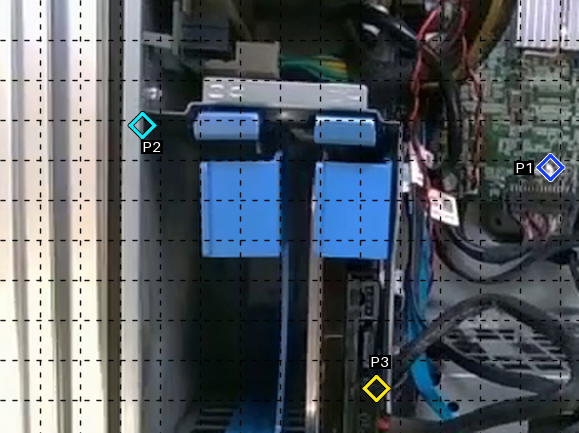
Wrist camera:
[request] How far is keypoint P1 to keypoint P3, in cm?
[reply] approx. 17.4 centimetres
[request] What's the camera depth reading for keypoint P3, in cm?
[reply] approx. 19.8 centimetres
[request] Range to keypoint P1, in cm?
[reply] approx. 32.4 centimetres
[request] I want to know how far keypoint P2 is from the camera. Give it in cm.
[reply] approx. 18.9 centimetres
